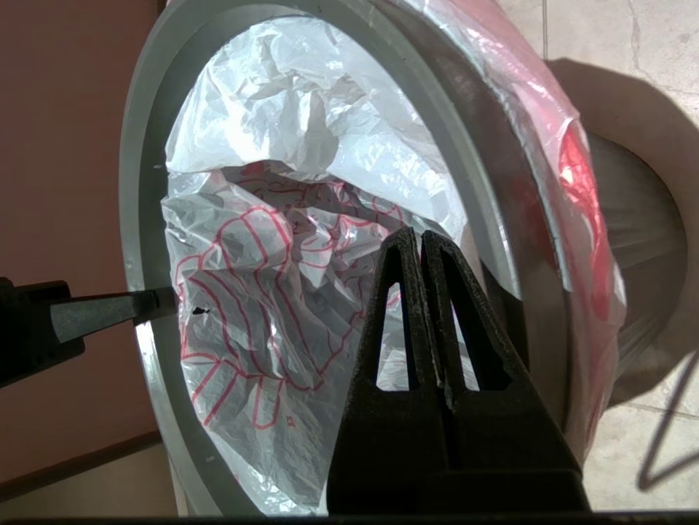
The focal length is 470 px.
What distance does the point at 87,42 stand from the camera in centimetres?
72.2

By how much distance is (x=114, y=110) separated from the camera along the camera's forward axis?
753 mm

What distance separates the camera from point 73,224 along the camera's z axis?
717mm

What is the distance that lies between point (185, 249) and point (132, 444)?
0.639 metres

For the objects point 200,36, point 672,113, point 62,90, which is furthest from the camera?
point 62,90

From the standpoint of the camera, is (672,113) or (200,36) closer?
(200,36)

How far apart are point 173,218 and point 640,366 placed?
0.335m

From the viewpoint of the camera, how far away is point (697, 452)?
0.309 meters

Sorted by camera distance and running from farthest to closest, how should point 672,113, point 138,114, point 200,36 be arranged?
1. point 672,113
2. point 138,114
3. point 200,36

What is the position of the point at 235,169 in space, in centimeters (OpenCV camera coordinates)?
(-6.1, -5.0, 26.0)

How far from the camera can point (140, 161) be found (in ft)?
0.839

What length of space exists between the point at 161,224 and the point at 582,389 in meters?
0.244

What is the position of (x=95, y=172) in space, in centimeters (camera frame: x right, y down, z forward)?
(-38.0, -13.6, 73.4)

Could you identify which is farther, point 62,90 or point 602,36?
point 62,90

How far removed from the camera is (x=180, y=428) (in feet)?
0.911

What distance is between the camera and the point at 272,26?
0.581 ft

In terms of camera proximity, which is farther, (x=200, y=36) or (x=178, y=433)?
(x=178, y=433)

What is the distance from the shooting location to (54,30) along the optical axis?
69.6 centimetres

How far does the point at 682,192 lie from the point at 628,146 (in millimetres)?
49

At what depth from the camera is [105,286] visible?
751mm

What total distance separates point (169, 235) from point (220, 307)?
53 mm

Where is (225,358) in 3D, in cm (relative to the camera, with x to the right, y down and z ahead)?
(-6.7, 5.2, 26.1)

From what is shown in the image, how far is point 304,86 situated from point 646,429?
1.114 ft
